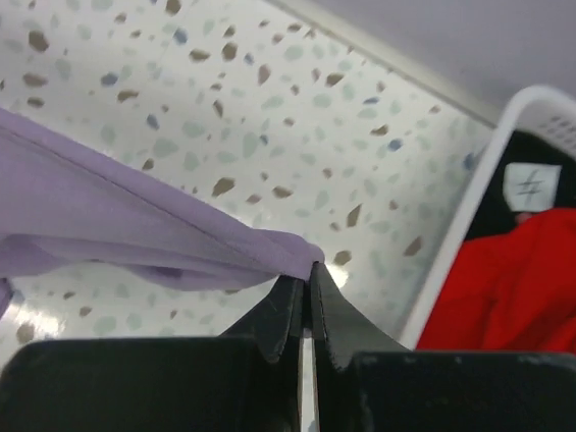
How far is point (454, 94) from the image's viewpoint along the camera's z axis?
44.2 cm

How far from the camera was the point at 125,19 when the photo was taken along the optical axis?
1.318 feet

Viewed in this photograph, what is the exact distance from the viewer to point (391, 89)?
1.422ft

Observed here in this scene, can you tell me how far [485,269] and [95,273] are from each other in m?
0.353

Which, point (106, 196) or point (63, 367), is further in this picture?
point (106, 196)

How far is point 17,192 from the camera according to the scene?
15.0cm

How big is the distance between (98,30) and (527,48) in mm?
399

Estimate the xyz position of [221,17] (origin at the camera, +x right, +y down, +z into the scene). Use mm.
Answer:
(-67, -202, 415)

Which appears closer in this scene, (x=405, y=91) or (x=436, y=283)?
(x=436, y=283)

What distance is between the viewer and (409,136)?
432 mm

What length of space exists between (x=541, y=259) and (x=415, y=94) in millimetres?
217

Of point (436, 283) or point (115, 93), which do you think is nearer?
point (436, 283)

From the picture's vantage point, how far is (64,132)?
387 millimetres

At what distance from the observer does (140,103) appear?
0.397 metres

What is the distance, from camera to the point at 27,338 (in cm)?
36.7

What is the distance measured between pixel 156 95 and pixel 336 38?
0.198m

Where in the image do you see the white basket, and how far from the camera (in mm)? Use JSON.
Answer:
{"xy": [466, 249], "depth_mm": 338}

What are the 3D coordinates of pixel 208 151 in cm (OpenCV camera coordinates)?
(-7.8, -6.4, 40.2)
